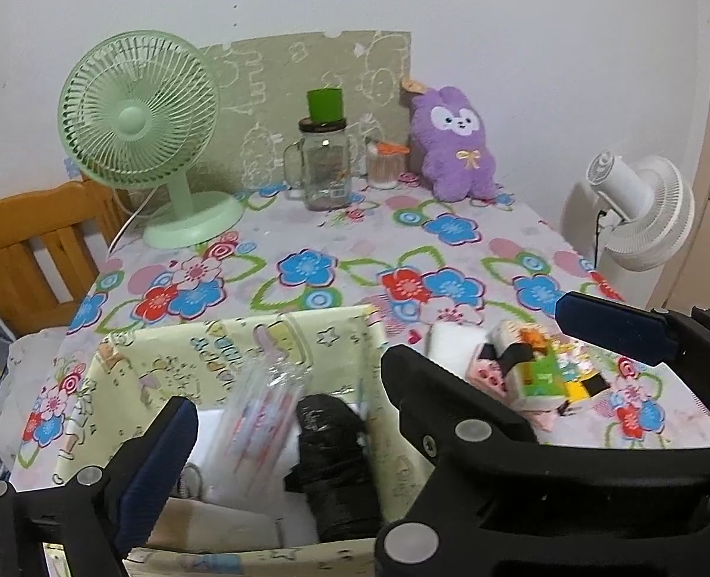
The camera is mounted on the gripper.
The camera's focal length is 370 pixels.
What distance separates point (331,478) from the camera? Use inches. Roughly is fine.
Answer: About 8 inches.
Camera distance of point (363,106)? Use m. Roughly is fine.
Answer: About 0.61 meters.
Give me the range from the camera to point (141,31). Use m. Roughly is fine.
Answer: About 0.29 meters.
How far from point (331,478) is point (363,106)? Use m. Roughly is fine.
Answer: About 0.60 meters.
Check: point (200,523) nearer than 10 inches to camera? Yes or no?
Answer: Yes.
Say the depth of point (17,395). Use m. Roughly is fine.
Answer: About 0.34 meters.
